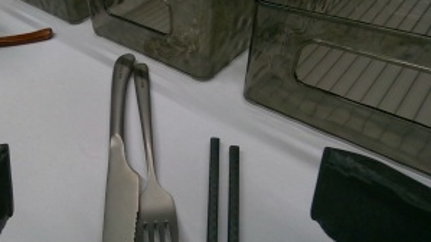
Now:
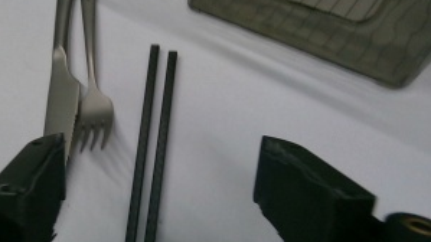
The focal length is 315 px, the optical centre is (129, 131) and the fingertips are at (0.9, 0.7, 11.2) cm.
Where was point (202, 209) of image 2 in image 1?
out of view
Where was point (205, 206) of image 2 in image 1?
out of view
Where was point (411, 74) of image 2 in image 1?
out of view
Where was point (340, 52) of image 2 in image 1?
[419, 156]
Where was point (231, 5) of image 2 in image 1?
[289, 98]
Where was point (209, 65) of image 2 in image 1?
[274, 163]
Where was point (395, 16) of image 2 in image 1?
out of view
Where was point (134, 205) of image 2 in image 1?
out of view
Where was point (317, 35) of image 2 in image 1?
[389, 136]
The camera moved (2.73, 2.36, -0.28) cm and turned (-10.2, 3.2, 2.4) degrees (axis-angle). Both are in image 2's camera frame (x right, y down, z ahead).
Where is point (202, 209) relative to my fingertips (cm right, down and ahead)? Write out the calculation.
In image 1: out of view, so can't triangulate
Depth ~ 15.0 cm
Right of the camera = (x - centre x) * depth / focal length = (202 - 129) * 15.0 / 315 = 3.5 cm
Down from the camera = (y - centre y) * depth / focal length = (209 - 131) * 15.0 / 315 = 3.7 cm
Offset = (right, down, depth) - fingertips = (3.5, 3.7, 15.0) - (0.9, 0.7, 11.2) = (2.6, 3.0, 3.8) cm
Between the fingers? no
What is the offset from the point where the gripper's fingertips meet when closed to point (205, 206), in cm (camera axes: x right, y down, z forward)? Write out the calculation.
In image 1: out of view, so can't triangulate
Depth ~ 15.0 cm
Right of the camera = (x - centre x) * depth / focal length = (205 - 129) * 15.0 / 315 = 3.6 cm
Down from the camera = (y - centre y) * depth / focal length = (206 - 131) * 15.0 / 315 = 3.6 cm
Offset = (right, down, depth) - fingertips = (3.6, 3.6, 15.0) - (0.9, 0.7, 11.2) = (2.7, 2.9, 3.8) cm
Between the fingers? no
